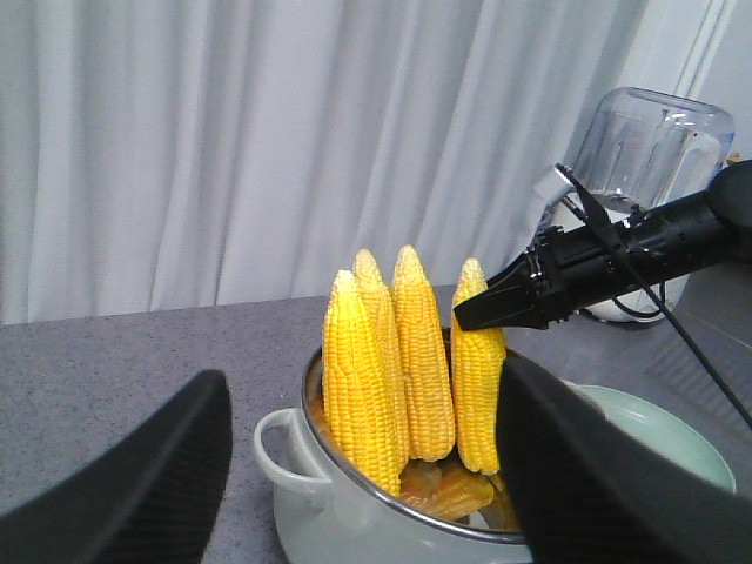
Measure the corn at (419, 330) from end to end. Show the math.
Real span: about 18.1 cm
Edges: (410, 245), (435, 460)
Span in pixels = sqrt((435 - 410)^2 + (460 - 245)^2) = 216 px
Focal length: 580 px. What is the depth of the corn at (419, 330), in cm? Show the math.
Distance from the camera = focal length * real span / span in pixels = 580 * 18.1 / 216 = 48.6 cm
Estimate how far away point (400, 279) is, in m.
0.50
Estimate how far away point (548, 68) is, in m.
0.86
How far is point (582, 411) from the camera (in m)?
0.09
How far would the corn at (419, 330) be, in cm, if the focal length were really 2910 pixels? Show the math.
Distance from the camera = focal length * real span / span in pixels = 2910 * 18.1 / 216 = 243.8 cm
